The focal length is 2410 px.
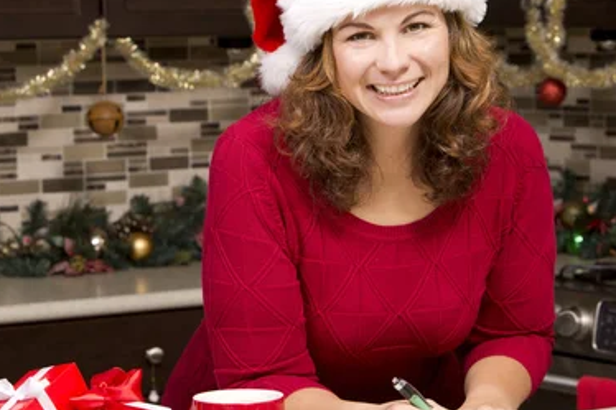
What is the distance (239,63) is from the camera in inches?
237

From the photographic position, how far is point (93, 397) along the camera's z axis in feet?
9.68

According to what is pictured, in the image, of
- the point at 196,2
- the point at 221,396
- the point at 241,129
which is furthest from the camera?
the point at 196,2

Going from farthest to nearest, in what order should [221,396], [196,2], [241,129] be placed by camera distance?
[196,2] > [241,129] > [221,396]

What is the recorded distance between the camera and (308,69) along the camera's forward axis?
138 inches

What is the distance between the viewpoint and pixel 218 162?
133 inches

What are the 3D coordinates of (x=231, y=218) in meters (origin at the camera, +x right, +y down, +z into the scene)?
(-0.10, 0.02, 3.26)

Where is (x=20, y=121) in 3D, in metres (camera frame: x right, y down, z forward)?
(-0.72, -0.21, 6.03)

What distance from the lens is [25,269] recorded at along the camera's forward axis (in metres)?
5.60

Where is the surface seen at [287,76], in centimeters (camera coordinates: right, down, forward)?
(-3, -19, 354)

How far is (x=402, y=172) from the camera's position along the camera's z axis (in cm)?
354

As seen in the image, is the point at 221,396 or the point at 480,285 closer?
the point at 221,396

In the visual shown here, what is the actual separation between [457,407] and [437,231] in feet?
1.23

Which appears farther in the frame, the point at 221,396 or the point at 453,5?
the point at 453,5

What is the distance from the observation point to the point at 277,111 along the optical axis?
3.51m

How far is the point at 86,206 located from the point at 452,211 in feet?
8.14

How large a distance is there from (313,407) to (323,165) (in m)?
0.47

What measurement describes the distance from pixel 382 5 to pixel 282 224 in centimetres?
33

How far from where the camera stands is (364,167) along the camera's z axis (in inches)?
136

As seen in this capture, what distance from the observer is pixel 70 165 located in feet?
20.1

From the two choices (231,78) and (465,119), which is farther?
(231,78)

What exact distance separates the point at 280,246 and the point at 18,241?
8.41 ft

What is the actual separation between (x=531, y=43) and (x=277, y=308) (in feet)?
9.17
